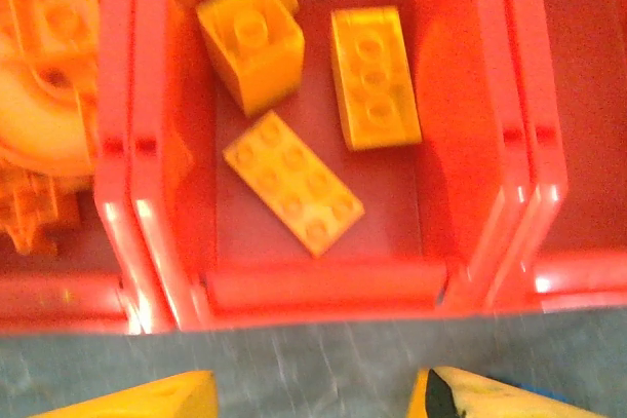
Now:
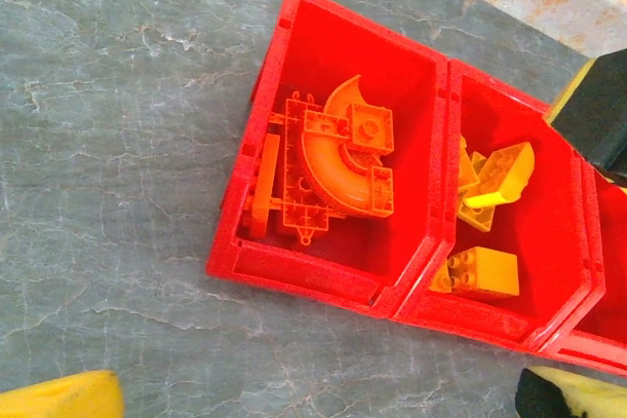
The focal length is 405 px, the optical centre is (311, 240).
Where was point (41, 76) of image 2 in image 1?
out of view
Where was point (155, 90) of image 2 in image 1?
out of view
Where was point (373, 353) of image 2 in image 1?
[210, 370]
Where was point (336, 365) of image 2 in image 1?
hidden
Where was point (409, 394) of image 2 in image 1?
[283, 416]
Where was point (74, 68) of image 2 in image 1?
out of view
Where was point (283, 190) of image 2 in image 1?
out of view
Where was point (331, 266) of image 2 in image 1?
[26, 286]
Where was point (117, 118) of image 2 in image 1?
out of view
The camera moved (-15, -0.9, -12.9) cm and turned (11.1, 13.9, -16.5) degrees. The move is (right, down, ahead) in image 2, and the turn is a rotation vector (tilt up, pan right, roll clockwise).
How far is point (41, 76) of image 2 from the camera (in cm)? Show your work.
Same point in image 1: out of view, so can't triangulate
Depth by eye ≈ 25.8 cm
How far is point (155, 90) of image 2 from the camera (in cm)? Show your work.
Same point in image 1: out of view, so can't triangulate
Depth by eye ≈ 28.2 cm
